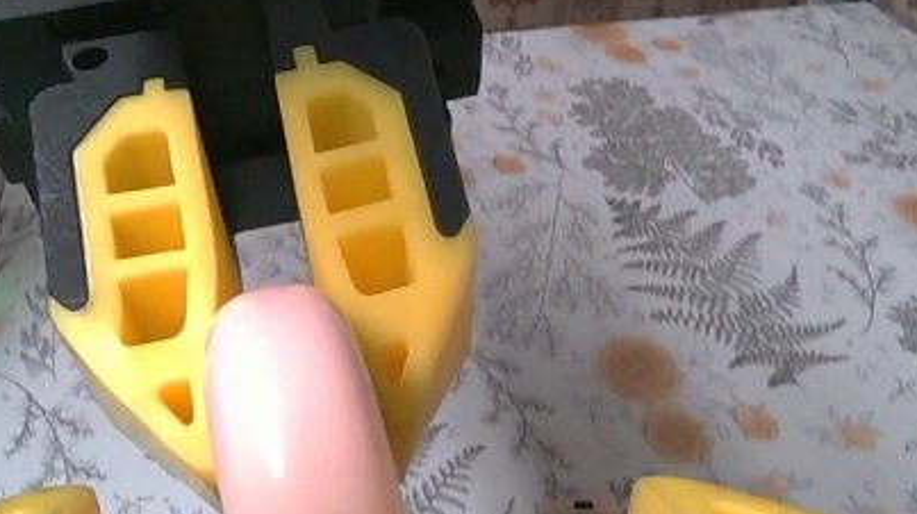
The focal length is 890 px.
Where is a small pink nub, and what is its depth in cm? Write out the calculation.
Position in the image: (301, 449)
Edge pixels: (222, 499), (391, 462)
Span in pixels = √((391 - 222)² + (499 - 462)²) = 173 px
Physical span ≈ 2.1 cm
Depth = focal length · physical span / span in pixels = 890 · 2.1 / 173 = 10.8 cm
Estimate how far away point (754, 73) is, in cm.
66.7
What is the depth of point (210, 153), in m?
0.184
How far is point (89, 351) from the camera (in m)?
0.128
